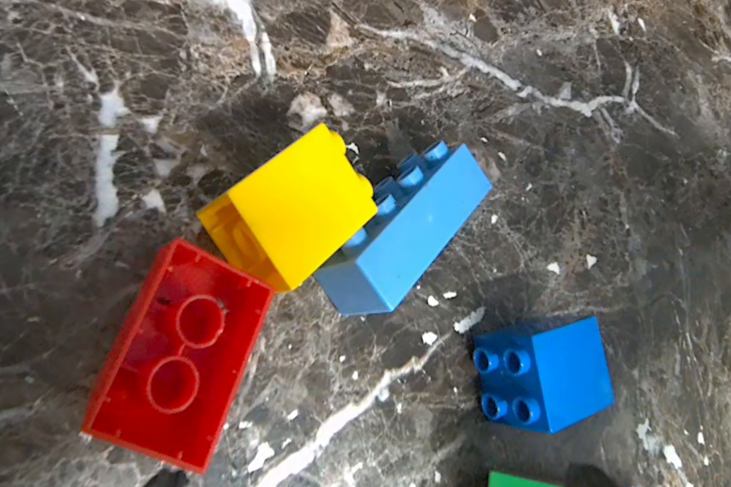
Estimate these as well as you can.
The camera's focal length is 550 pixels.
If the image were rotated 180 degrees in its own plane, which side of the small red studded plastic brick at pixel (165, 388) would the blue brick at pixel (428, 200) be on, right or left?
Left

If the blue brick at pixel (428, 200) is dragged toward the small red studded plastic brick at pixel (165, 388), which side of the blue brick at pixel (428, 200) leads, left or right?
Left

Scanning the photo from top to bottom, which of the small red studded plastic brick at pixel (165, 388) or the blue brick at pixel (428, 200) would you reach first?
The blue brick

